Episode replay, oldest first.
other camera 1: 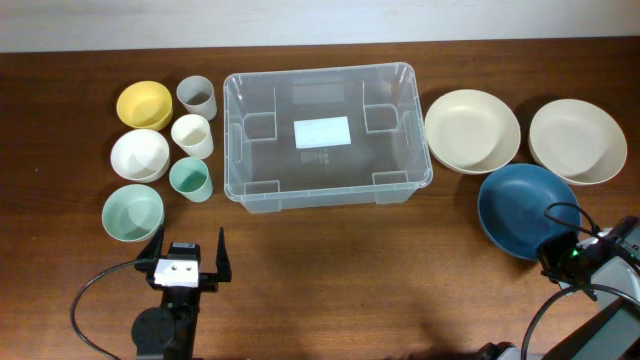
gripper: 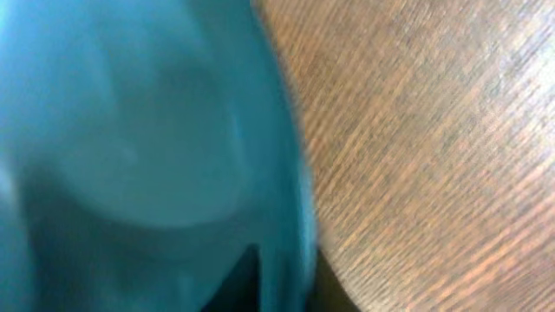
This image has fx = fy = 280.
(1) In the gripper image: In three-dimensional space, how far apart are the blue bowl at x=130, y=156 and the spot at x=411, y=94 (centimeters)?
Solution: ~12.4 cm.
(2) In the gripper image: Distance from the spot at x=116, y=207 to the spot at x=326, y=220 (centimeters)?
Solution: ~10.7 cm.
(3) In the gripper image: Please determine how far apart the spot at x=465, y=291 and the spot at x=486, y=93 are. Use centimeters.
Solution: ~6.9 cm.
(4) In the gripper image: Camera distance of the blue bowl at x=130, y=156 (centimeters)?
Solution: ~13.5 cm.
